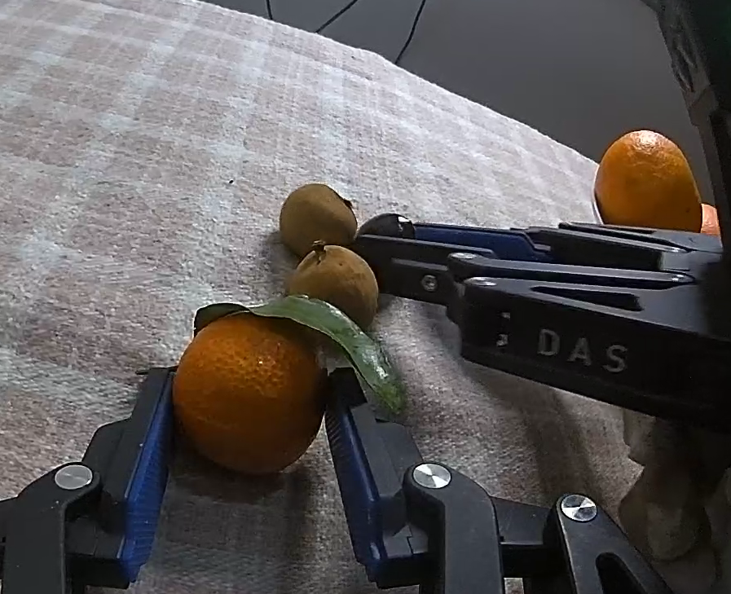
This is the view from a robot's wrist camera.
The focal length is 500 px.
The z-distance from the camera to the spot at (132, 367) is 11.7 cm.
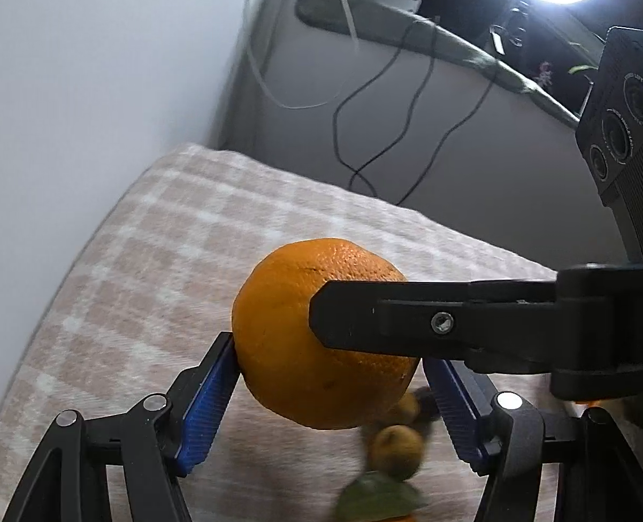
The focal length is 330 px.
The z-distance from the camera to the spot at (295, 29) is 42.4 cm.
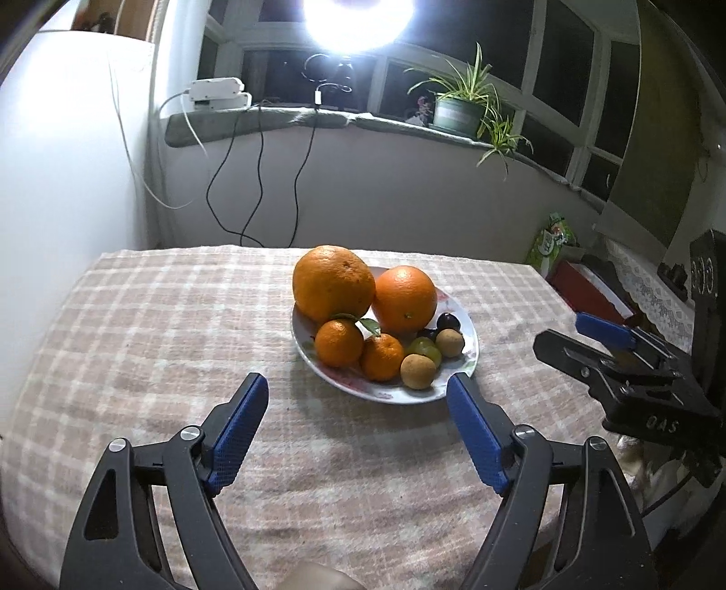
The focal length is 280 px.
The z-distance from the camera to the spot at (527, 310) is 36.6 cm.
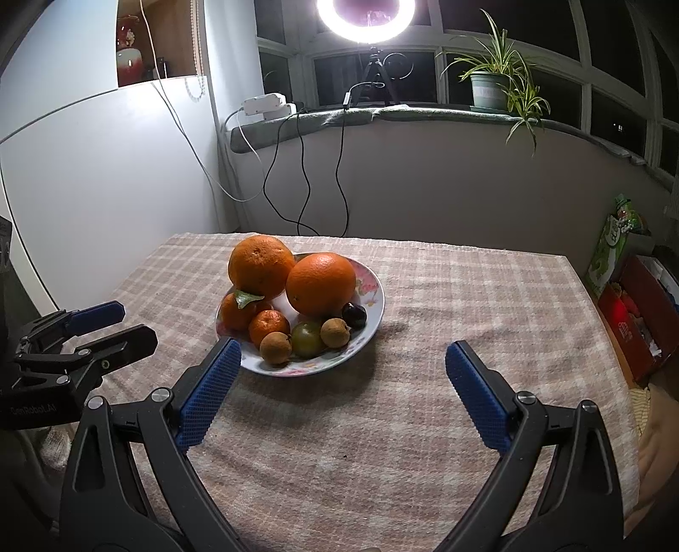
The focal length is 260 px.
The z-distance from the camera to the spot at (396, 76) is 106.1 cm.
